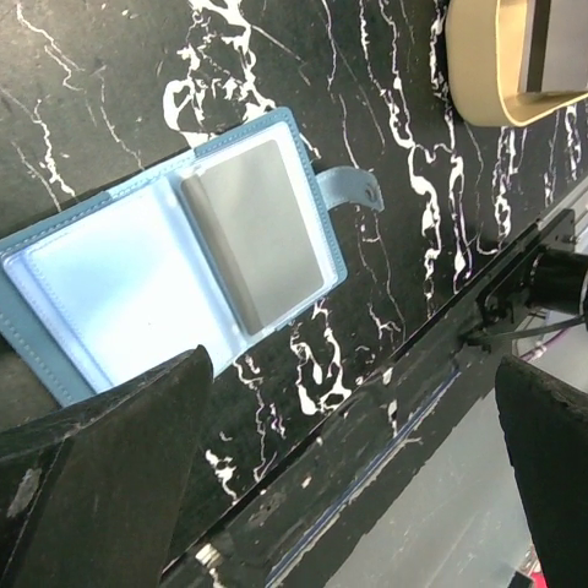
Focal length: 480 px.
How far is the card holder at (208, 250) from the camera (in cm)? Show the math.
True size ≈ 17.3 cm
Opposite edges: (18, 350), (374, 180)
Size in the image = √((374 − 18)² + (350 − 180)²) = 395 px
Depth = focal length × true size / size in the image = 480 × 17.3 / 395 = 21.0 cm
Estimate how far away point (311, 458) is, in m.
0.320
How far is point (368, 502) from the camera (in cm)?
37.3
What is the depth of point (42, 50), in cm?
16.7
